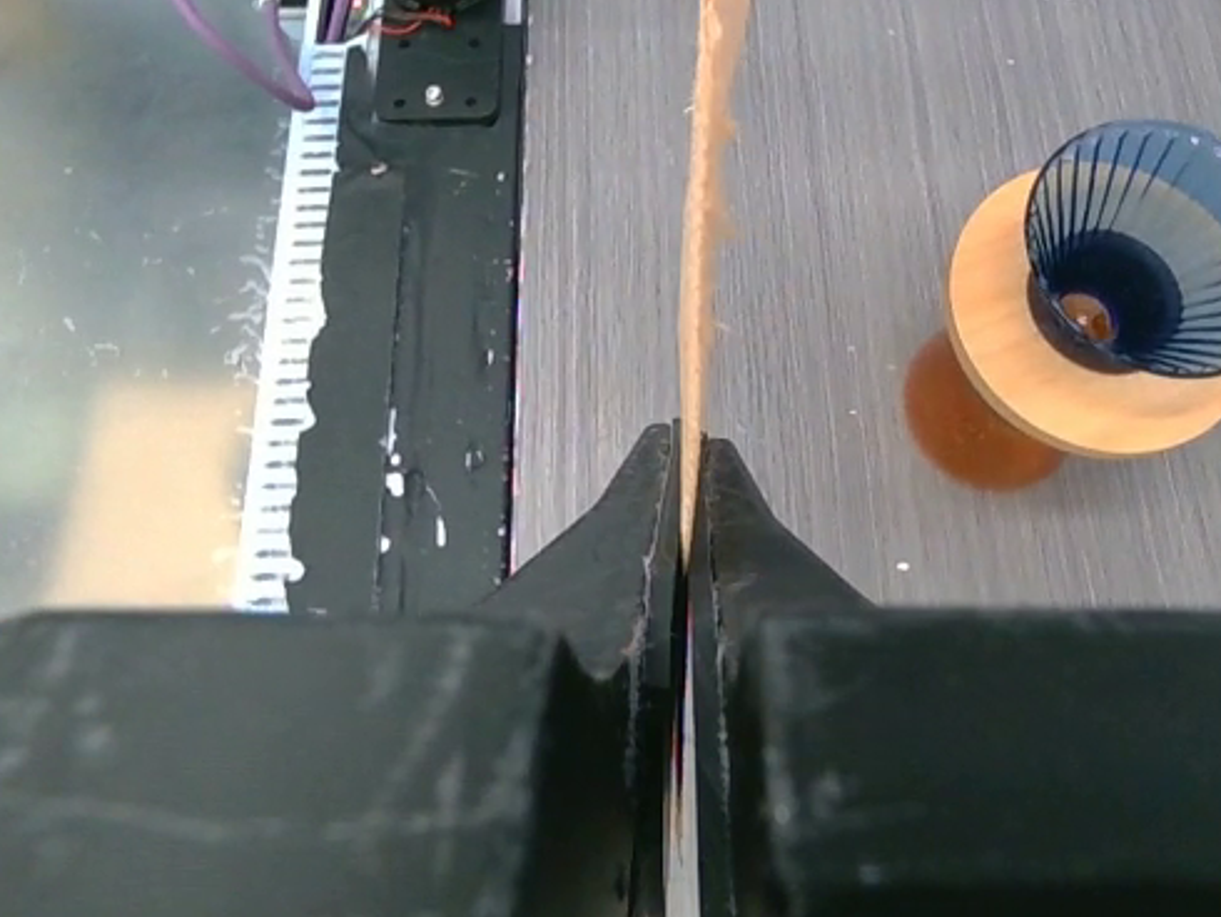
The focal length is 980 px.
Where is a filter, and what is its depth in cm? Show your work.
Pixel: (1167, 252)
Endpoints: (1167, 123), (1167, 375)
Span in the image = 375 - 123 = 252 px
Real span ≈ 8.9 cm
Depth = focal length · real span / span in the image = 980 · 8.9 / 252 = 34.6 cm
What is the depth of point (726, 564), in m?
0.092
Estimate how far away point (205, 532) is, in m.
0.471
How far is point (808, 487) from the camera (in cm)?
48.8
